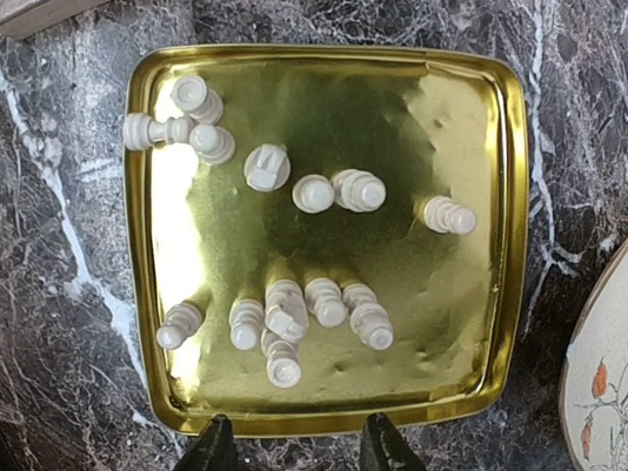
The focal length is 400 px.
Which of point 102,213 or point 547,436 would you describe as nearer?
point 102,213

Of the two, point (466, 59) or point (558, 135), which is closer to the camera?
point (466, 59)

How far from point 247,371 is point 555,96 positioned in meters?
0.210

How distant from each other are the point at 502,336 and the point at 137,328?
17.9 cm

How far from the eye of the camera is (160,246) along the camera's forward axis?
0.546 feet

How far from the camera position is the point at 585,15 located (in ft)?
0.574

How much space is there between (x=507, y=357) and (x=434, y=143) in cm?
11.1

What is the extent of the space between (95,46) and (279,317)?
0.481 feet

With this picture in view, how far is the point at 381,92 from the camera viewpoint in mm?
167

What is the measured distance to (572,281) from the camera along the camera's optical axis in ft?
0.639

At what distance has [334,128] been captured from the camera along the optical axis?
0.167 m

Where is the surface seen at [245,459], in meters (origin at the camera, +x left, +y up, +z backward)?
(0.035, -0.119, -0.189)

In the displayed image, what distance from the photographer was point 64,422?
17.5cm

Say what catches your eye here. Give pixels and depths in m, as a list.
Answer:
- gold tray [320, 54]: 0.158 m

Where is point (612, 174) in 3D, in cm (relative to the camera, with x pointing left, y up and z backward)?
(-17.4, 3.5, -18.9)

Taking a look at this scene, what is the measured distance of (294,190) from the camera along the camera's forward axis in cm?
16.6

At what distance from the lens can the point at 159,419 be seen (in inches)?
6.47

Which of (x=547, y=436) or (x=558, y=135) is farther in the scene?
(x=547, y=436)
